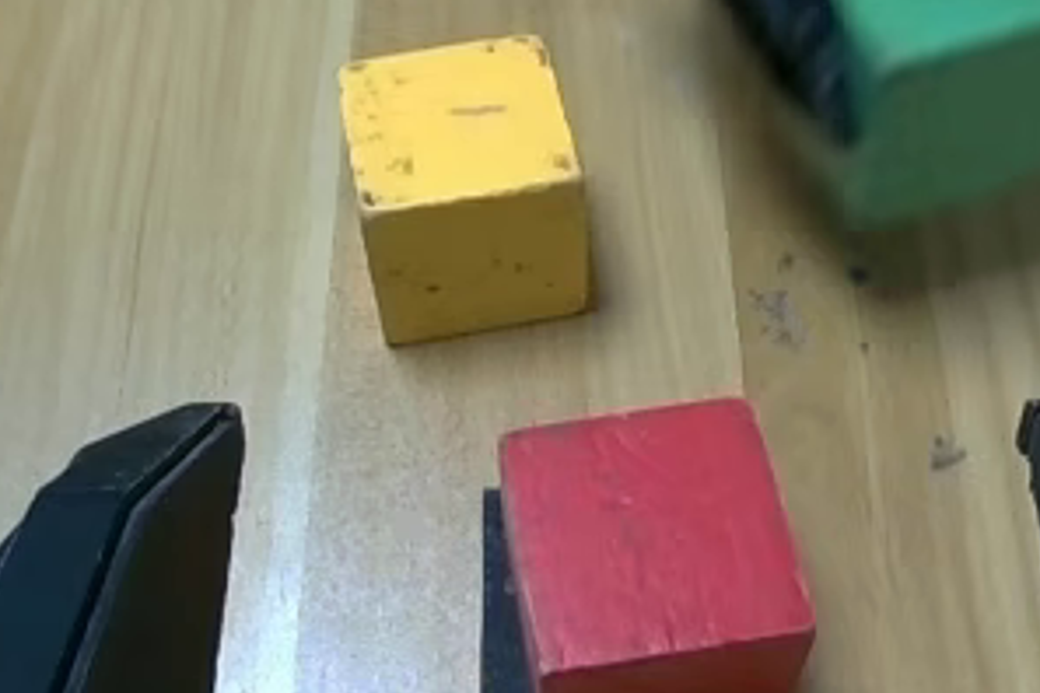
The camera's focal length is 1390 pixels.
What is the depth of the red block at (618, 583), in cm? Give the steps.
Real size: about 4.0 cm
Opposite edges: (519, 599), (799, 554)
Apparent size = sqrt((799 - 519)^2 + (599 - 554)^2) = 284 px
Depth = focal length * real size / apparent size = 1390 * 4.0 / 284 = 19.6 cm
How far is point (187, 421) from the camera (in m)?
0.118
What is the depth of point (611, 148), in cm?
29.2
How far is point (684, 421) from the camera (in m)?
0.210
